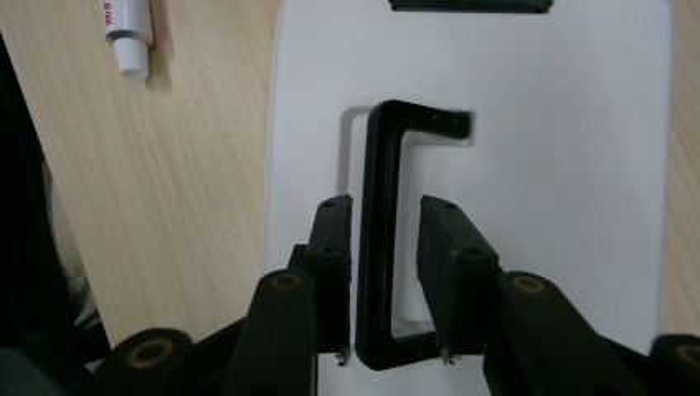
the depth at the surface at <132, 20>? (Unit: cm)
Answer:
~18.0cm.
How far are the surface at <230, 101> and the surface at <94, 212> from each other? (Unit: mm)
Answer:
~99mm.
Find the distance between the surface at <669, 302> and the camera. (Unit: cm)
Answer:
~18.0cm.
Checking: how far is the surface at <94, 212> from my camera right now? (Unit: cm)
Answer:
~20.0cm.
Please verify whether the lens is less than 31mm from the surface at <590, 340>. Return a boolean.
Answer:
False
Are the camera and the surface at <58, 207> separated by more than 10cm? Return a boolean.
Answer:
True
